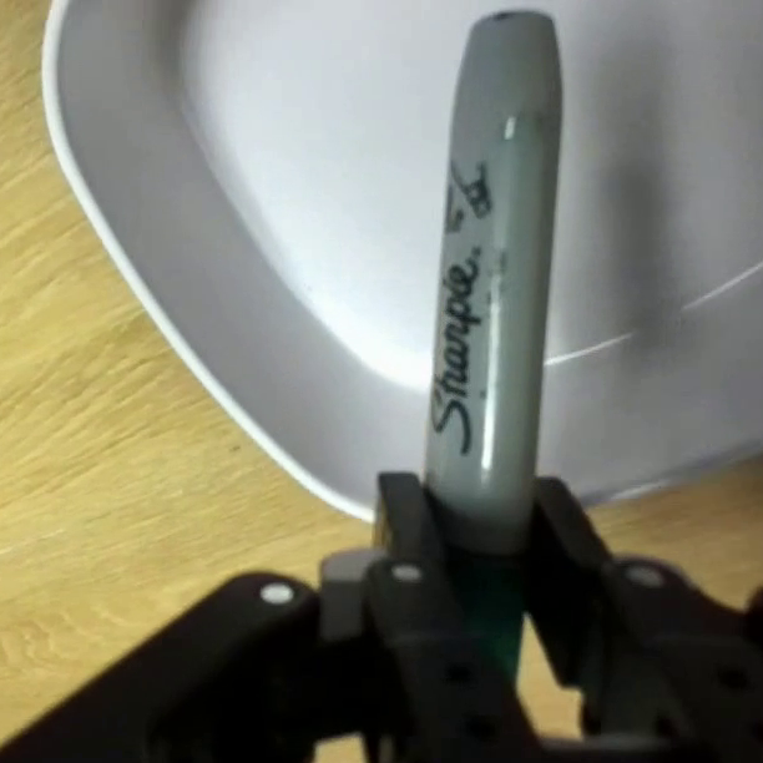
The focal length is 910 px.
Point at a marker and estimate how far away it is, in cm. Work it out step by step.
Pixel: (495, 269)
Edge pixels: (438, 278), (548, 286)
Span in pixels = √((548 - 438)² + (286 - 278)²) = 110 px
Physical span ≈ 1.8 cm
Depth = focal length · physical span / span in pixels = 910 · 1.8 / 110 = 14.9 cm
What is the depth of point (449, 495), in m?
0.15
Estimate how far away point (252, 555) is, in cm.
36.2
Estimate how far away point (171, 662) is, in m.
0.11
